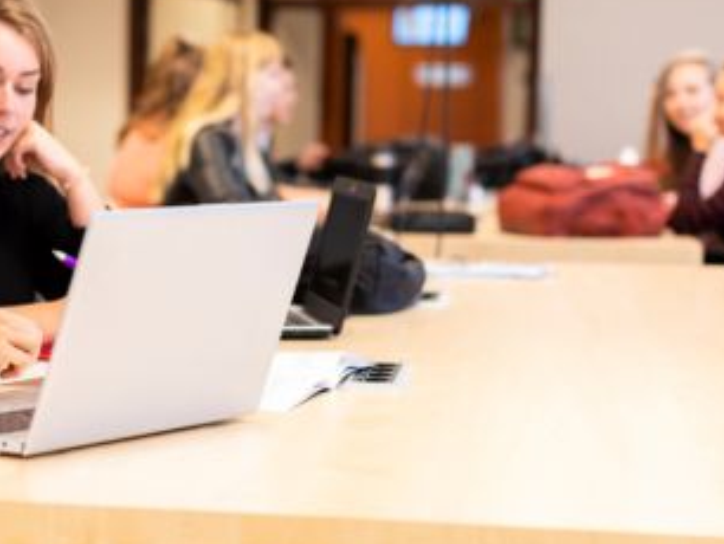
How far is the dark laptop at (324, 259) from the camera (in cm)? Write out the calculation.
Edge pixels: (360, 182), (310, 338)
True span ≈ 26.5 cm
Span in pixels = √((360 − 310)² + (338 − 182)²) = 164 px
Focal length ≈ 1910 px
Distance from the camera = focal length × true span ÷ span in pixels = 1910 × 26.5 ÷ 164 = 308.6 cm
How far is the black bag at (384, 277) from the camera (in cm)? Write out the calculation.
Edge pixels: (375, 230), (375, 315)
True span ≈ 14.7 cm
Span in pixels = 315 − 230 = 85 px
Distance from the camera = focal length × true span ÷ span in pixels = 1910 × 14.7 ÷ 85 = 330.3 cm
